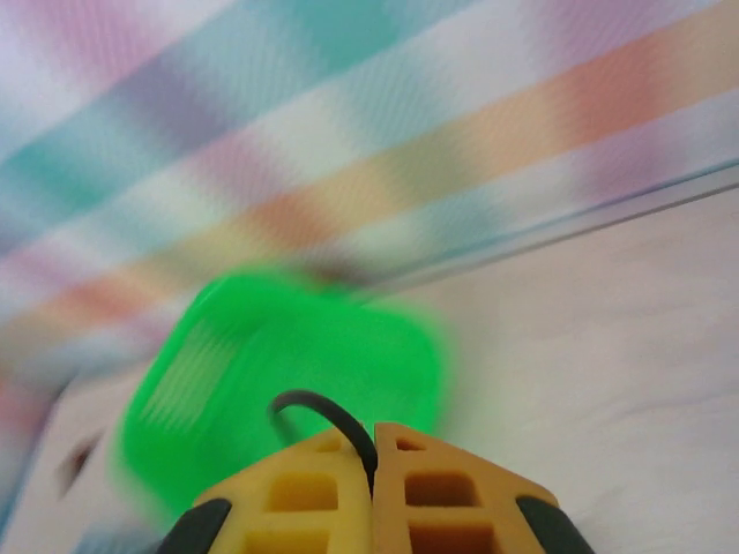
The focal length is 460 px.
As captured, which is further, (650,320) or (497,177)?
(497,177)

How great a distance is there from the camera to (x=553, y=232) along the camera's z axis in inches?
20.08

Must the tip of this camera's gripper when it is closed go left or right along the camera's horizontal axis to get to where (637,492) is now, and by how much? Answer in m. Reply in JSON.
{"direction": "right", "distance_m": 0.208}

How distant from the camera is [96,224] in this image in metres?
0.532

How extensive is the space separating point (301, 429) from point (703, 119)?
0.510 m

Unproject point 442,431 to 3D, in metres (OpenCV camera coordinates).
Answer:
(0.077, 0.149, 0.441)

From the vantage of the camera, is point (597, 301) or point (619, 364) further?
point (597, 301)

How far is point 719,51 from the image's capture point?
36.3cm

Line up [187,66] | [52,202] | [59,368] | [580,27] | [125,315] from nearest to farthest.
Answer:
[580,27]
[187,66]
[52,202]
[125,315]
[59,368]

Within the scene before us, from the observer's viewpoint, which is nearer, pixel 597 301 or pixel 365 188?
pixel 597 301

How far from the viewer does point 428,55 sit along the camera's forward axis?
0.367 metres

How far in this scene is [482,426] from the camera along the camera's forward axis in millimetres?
426

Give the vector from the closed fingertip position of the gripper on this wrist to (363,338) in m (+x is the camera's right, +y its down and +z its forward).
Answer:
(-0.003, 0.033, 0.425)

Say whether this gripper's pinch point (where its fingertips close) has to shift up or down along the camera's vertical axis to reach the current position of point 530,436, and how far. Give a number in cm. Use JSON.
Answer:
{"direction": "down", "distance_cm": 10.5}

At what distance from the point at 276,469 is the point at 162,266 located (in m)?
0.584

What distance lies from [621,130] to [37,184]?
596 millimetres

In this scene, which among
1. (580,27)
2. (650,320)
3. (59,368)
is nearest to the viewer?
(580,27)

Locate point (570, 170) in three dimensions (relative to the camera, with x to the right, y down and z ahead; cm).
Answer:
(21.2, -11.1, 46.2)

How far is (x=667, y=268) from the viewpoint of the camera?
0.415 meters

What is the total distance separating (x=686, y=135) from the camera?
427mm

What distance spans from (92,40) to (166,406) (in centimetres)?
40.7

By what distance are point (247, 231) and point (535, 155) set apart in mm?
329

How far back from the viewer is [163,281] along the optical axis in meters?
0.624

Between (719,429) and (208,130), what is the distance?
1.620 feet

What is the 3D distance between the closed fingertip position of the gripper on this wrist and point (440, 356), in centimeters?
29.3

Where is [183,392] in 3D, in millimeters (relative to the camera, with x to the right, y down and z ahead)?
(-232, 147, 579)

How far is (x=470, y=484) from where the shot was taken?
6.7 cm
